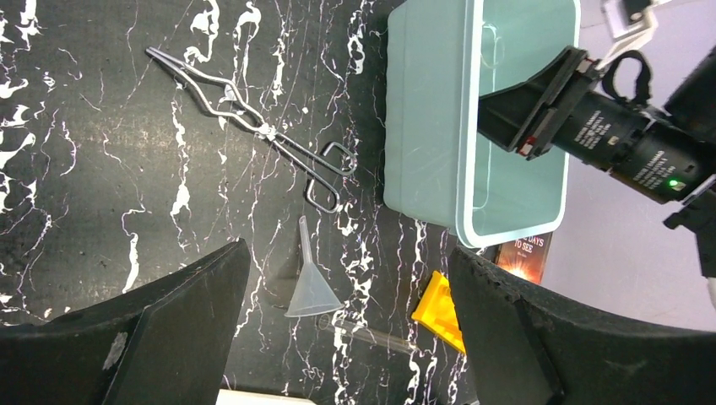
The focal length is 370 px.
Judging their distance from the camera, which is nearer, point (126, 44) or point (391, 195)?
point (126, 44)

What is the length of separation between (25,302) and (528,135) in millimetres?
434

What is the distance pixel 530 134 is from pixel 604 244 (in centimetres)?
51.4

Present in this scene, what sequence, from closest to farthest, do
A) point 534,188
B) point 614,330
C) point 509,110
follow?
1. point 614,330
2. point 509,110
3. point 534,188

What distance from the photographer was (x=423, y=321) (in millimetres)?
528

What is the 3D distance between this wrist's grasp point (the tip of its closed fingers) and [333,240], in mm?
283

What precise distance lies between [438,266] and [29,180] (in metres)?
0.484

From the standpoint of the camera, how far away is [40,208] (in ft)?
0.870

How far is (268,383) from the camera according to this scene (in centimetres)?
39.8

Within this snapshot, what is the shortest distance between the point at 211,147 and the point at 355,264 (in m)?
0.219

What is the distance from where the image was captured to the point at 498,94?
0.349 meters

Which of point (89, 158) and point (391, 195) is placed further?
point (391, 195)

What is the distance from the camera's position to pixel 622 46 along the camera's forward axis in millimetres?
304

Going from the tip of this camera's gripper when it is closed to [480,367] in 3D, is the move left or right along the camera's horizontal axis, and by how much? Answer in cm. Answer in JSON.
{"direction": "right", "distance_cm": 4.2}

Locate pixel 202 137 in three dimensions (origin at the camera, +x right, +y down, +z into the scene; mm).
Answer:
(-135, -62, 329)

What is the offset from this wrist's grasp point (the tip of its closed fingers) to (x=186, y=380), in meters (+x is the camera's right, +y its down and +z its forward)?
(-0.041, 0.028, -0.055)

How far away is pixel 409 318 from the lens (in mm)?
528

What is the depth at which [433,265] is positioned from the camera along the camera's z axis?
549 mm

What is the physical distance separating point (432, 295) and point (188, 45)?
436 millimetres

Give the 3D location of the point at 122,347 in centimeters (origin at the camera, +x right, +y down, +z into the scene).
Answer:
(-4.3, 2.7, 6.9)

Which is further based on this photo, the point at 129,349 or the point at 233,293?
the point at 233,293

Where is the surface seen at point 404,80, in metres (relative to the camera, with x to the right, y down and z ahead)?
(0.060, -0.143, 0.415)

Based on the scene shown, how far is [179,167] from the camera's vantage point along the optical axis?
1.050 ft

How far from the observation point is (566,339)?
0.067m

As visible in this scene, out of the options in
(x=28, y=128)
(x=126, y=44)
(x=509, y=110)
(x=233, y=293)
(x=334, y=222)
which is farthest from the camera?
(x=334, y=222)

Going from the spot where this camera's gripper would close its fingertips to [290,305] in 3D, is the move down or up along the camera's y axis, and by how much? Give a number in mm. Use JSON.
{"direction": "down", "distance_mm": 89}

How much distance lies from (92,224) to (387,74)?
1.123ft
